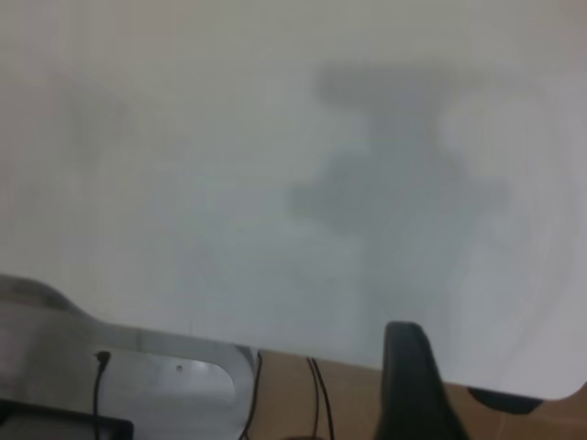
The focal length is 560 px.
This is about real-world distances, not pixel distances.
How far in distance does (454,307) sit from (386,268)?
0.063m

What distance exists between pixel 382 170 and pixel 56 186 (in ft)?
0.804

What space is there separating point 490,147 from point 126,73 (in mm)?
272

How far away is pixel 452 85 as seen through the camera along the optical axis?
409mm

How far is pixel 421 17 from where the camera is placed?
0.399 meters

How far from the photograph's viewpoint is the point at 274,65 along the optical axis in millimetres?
405

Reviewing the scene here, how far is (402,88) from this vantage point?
409mm

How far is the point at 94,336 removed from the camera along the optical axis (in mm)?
651

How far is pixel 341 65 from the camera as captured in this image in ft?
1.330

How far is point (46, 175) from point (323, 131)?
20.9cm

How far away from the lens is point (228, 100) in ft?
1.345

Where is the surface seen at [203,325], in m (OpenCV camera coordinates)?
(-0.068, 0.081, 0.444)

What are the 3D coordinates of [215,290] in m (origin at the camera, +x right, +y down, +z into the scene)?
(-0.057, 0.052, 0.439)

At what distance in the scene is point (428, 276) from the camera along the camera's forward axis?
0.437 metres

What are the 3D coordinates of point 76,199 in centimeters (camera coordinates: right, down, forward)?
(-16.0, -1.9, 42.4)

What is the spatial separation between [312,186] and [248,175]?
0.049 metres

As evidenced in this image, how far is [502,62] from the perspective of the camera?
40.6cm

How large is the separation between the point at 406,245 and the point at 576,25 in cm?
19.8
